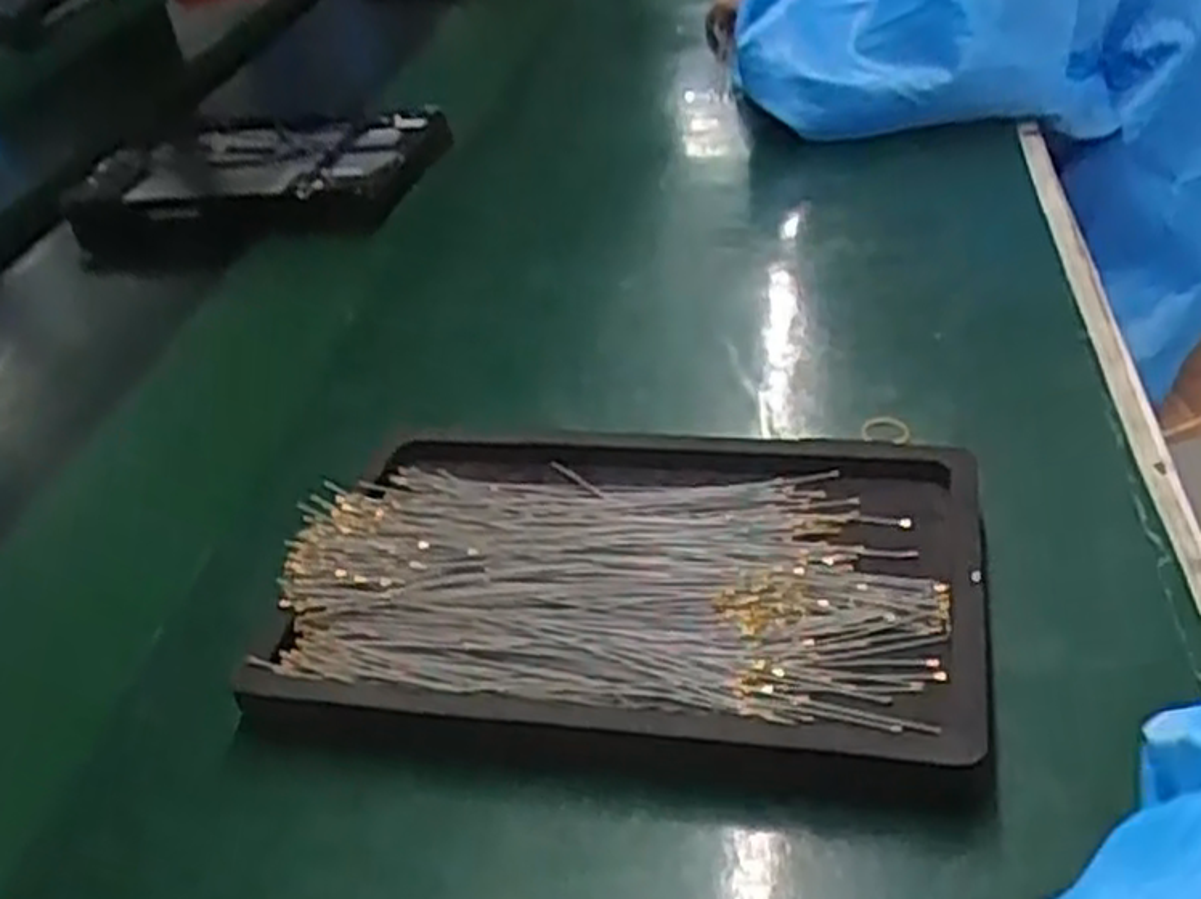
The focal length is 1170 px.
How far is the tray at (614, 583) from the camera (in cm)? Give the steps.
Edge pixels: (288, 545), (987, 611)
True span ≈ 26.0 cm
Span in the image = sqrt((987 - 288)^2 + (611 - 545)^2) = 702 px
Distance from the camera = focal length * true span / span in the image = 1170 * 26.0 / 702 = 43.3 cm
